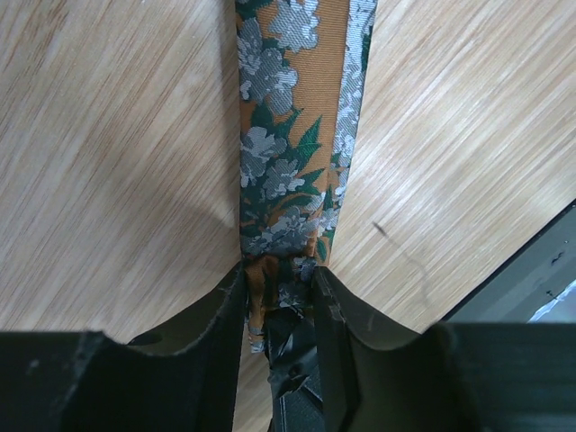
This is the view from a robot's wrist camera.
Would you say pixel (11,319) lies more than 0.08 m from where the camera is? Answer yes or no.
Yes.
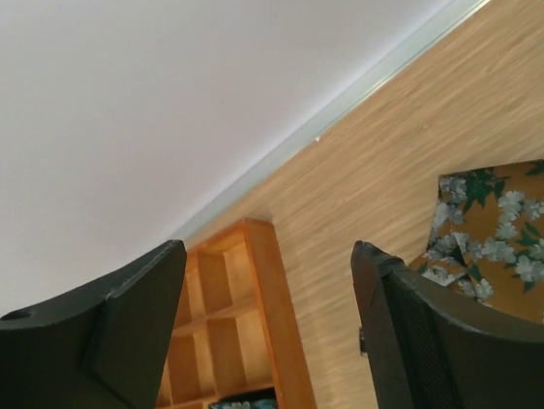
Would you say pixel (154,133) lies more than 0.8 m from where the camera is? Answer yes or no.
No.
